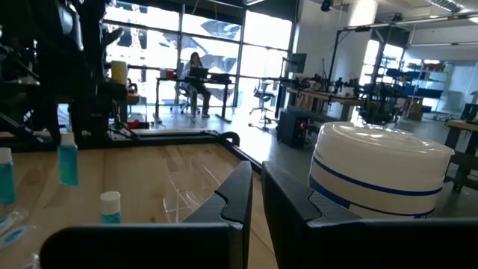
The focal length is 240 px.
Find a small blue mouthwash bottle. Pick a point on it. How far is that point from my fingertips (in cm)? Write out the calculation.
Where the fingertips would meet: pixel (261, 173), depth ~ 10.9 cm
Small blue mouthwash bottle: pixel (67, 149), depth ~ 39.1 cm
Ahead = object depth - fingertip depth = 39.1 - 10.9 = 28.2 cm
Right of the fingertips ~ -28.7 cm
Down from the fingertips ~ 0.9 cm
Total distance = sqrt(ahead**2 + right**2 + down**2) = sqrt(28.2**2 + (-28.7)**2 + 0.9**2) = 40.2 cm
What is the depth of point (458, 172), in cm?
244.8
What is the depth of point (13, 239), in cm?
32.3
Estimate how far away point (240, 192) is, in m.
0.07
